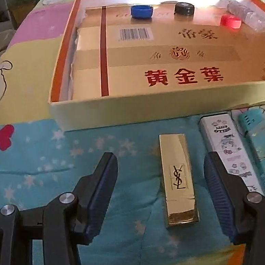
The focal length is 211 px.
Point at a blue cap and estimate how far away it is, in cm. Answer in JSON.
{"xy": [142, 11], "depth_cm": 25.7}
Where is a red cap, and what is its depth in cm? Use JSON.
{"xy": [230, 21], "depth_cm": 26.8}
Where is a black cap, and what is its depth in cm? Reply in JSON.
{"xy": [184, 8], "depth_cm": 28.6}
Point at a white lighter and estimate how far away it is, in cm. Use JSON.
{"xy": [227, 151], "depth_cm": 14.1}
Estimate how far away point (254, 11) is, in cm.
32.4
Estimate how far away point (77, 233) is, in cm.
6.1
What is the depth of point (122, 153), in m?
0.143
